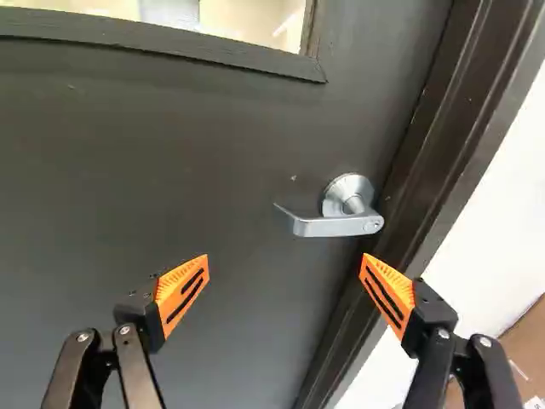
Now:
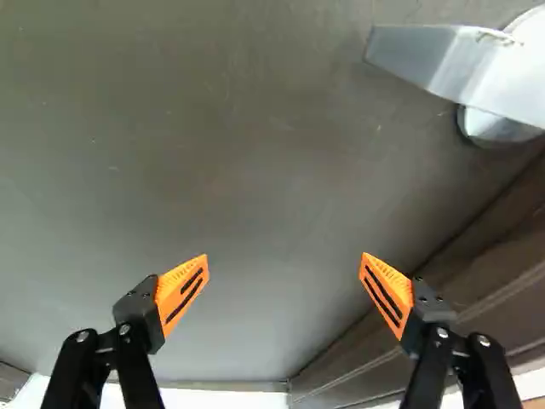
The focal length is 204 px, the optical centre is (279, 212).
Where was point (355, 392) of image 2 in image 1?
[330, 379]
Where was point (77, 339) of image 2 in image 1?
on the gripper
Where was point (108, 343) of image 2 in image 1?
on the gripper
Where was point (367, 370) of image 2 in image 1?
[331, 356]
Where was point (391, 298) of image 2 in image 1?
on the gripper
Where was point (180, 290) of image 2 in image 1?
on the gripper
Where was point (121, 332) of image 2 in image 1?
on the gripper
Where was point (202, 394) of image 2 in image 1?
out of view
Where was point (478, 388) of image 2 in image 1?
on the gripper
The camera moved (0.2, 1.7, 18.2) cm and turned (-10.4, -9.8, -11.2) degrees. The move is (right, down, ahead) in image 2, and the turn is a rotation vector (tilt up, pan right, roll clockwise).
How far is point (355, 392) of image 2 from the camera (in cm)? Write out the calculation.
Same point in image 1: (330, 379)
Lens distortion: small
With the camera's turn undone = (330, 379) rotated by (10.4, 9.8, 11.2) degrees = (332, 339)
Shift in y = 339 - 392 = -53 px
Pixels from centre = 339 - 212 = 127 px
Depth = (focal length * move down - pixels from centre * move ahead) / shift = (204 * 1.7 - 127 * 18.2) / (-53) = (346.8 - 2311.4) / (-53) = -1964.6 / (-53) = 37.1 cm
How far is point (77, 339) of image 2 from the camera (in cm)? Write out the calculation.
Same point in image 1: it moves with the camera, so can't triangulate
Estimated depth ~ 9.7 cm
